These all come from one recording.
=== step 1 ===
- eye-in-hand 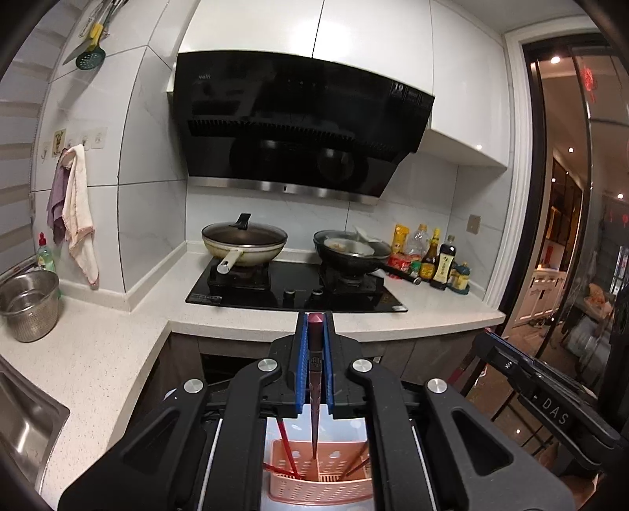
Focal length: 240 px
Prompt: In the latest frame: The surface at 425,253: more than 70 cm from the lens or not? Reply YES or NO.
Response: YES.

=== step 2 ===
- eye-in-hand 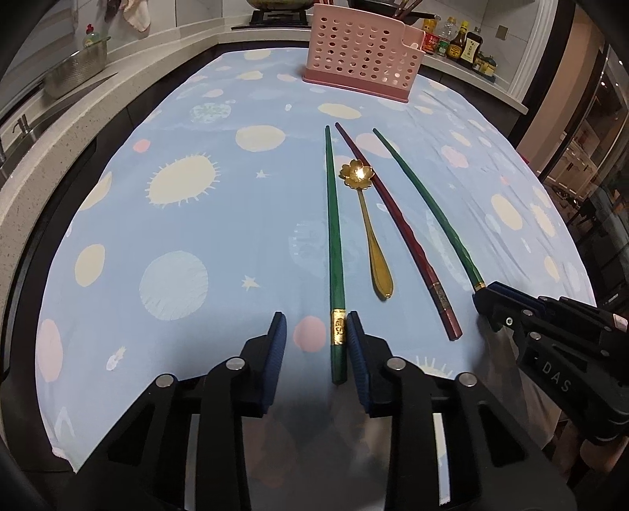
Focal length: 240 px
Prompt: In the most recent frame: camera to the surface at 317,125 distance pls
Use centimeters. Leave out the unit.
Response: 23.6

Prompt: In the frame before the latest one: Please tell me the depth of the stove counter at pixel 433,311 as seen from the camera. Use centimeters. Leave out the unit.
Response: 84.4

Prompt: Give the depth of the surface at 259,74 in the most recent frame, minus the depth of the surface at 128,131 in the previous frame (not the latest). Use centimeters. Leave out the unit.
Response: -11.0

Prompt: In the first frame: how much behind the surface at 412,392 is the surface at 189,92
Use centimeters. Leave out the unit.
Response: 50.9

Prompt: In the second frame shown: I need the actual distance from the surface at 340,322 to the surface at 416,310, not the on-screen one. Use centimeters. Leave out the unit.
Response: 5.0

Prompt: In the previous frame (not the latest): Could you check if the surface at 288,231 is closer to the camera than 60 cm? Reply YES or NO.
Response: NO.

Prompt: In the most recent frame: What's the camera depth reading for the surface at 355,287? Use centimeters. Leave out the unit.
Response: 14.1

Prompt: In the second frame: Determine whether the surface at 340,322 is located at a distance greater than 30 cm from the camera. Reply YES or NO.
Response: NO.

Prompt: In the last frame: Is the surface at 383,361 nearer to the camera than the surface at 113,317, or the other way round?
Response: surface at 383,361

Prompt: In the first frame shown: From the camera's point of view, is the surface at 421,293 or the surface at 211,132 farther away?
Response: surface at 421,293

